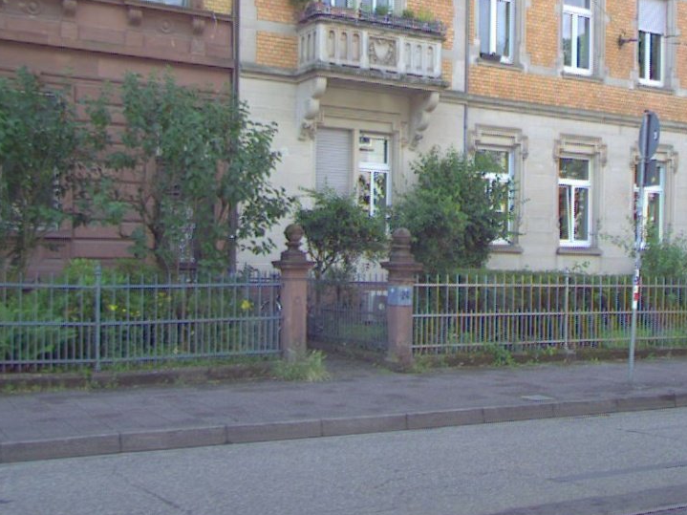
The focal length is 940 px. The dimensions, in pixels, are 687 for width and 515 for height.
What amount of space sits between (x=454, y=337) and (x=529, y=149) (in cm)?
941

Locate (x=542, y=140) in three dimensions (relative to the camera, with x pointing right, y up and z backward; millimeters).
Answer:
(4678, 2625, -21956)

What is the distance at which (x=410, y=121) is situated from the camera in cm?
1979

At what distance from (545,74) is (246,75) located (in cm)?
768

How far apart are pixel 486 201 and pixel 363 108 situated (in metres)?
3.92

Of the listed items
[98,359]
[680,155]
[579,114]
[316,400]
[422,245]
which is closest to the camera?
[316,400]

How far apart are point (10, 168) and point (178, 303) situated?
3.17 meters

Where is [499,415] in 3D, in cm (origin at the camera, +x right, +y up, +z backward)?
(170, -165, -1015)

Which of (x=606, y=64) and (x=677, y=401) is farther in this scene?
(x=606, y=64)

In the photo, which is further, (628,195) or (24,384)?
(628,195)

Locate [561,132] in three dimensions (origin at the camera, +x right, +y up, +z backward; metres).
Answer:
(5.20, 2.86, -22.27)

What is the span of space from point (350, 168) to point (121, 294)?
8.13m

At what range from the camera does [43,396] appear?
9934 millimetres

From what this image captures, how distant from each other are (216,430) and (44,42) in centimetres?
1005

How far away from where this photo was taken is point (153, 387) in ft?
34.9

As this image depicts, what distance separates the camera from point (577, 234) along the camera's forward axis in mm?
22810

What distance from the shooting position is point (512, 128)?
2149cm

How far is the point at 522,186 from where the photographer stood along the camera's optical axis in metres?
21.7

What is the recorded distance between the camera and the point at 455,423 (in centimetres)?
953

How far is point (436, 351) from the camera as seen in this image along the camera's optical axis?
1320 centimetres

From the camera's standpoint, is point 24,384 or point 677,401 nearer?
point 24,384

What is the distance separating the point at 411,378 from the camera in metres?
11.6

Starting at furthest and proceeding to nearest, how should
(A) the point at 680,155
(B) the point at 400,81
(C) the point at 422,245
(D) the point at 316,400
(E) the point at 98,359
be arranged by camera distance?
1. (A) the point at 680,155
2. (B) the point at 400,81
3. (C) the point at 422,245
4. (E) the point at 98,359
5. (D) the point at 316,400
